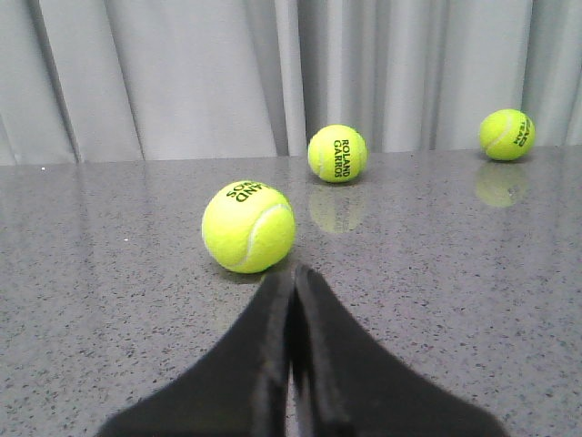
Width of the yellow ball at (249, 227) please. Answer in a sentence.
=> I'd put it at 6.8 cm.
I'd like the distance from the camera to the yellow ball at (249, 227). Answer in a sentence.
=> Its depth is about 30.2 cm.
